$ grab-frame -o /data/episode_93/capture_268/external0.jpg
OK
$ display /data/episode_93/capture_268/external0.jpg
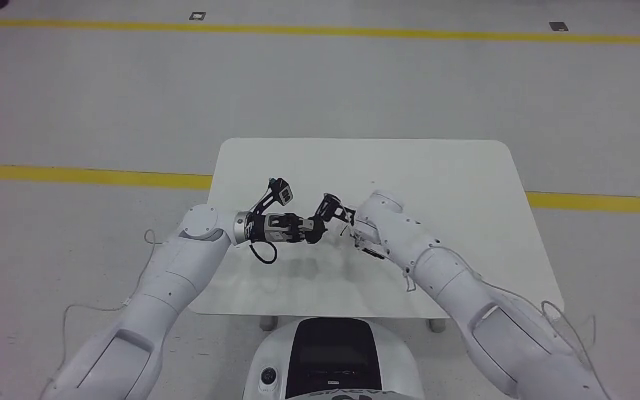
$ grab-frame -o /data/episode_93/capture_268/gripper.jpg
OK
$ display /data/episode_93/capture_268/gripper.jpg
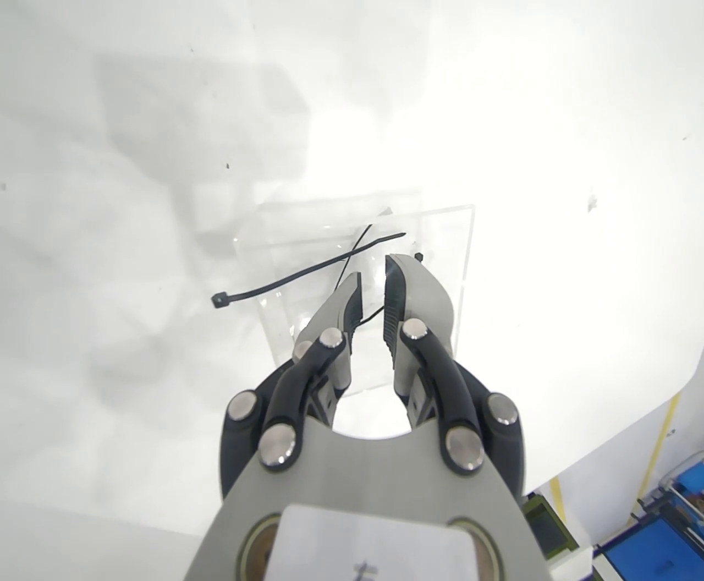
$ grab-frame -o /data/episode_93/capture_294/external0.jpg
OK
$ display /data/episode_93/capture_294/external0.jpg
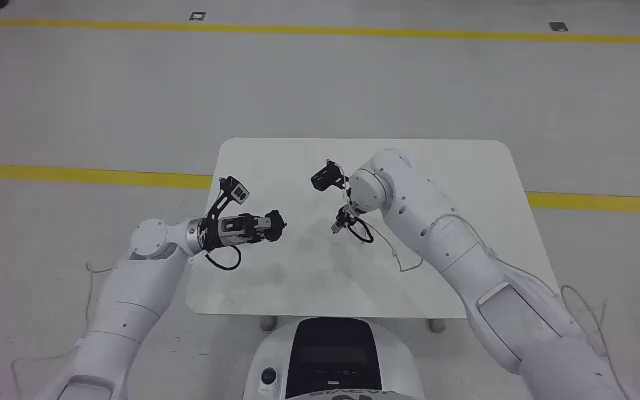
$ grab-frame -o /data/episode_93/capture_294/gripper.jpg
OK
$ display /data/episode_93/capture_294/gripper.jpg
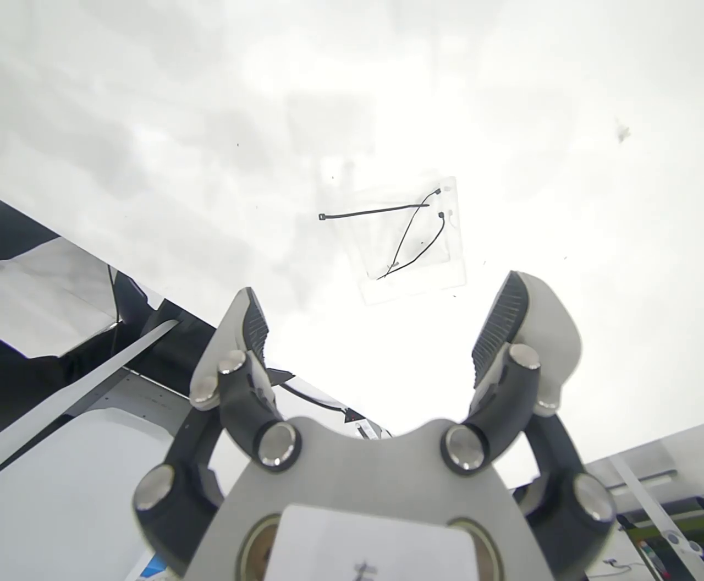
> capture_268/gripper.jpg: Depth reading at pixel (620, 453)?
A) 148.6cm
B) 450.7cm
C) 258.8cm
C) 258.8cm
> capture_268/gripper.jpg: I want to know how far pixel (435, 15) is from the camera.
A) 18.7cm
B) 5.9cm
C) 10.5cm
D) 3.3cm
C) 10.5cm
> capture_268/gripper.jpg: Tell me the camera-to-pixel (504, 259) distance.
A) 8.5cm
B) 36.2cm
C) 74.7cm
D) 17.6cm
D) 17.6cm
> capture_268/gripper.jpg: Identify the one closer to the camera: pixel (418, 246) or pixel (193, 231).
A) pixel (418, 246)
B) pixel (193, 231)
B) pixel (193, 231)
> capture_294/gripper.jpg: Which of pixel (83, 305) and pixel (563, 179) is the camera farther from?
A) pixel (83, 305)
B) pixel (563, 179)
A) pixel (83, 305)
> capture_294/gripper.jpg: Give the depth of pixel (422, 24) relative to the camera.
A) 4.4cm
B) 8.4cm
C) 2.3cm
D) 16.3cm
D) 16.3cm
